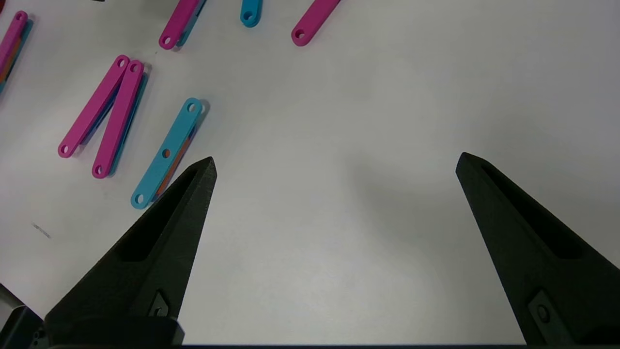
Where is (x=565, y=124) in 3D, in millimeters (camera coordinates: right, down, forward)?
(182, -39, 224)

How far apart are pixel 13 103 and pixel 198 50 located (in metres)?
0.265

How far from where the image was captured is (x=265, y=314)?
0.258 meters

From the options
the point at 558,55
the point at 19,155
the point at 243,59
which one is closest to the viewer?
the point at 558,55

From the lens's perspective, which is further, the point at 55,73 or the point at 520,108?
the point at 55,73

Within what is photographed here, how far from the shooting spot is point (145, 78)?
0.336m

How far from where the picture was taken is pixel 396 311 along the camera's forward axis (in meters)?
0.232

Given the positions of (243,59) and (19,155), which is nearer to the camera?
(243,59)

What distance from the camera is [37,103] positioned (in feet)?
1.239

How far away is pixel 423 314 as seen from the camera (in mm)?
227

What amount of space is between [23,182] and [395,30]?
438 mm

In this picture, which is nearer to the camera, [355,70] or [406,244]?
[406,244]

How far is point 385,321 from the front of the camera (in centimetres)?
23.2

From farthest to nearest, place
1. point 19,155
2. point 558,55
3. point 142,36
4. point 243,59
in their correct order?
point 19,155 → point 142,36 → point 243,59 → point 558,55

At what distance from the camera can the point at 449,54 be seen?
25.5cm

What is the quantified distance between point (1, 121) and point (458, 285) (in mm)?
540

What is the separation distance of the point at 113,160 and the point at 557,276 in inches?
14.37

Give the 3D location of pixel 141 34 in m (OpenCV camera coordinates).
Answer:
(-0.192, -0.161, 0.350)

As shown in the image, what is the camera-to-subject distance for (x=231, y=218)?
28.2cm

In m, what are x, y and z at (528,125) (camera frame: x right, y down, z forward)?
(0.159, -0.039, 0.231)

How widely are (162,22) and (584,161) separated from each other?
0.409 m

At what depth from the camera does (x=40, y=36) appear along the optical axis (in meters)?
0.396

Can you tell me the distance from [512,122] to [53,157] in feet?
1.514
